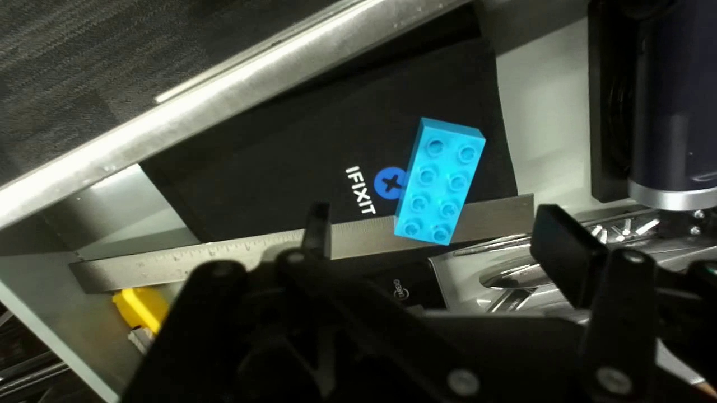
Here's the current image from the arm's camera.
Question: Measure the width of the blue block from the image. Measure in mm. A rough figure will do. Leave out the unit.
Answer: 36

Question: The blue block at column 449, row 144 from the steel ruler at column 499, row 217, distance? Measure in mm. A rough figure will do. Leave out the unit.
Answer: 57

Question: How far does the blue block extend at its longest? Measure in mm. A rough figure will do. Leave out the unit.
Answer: 68

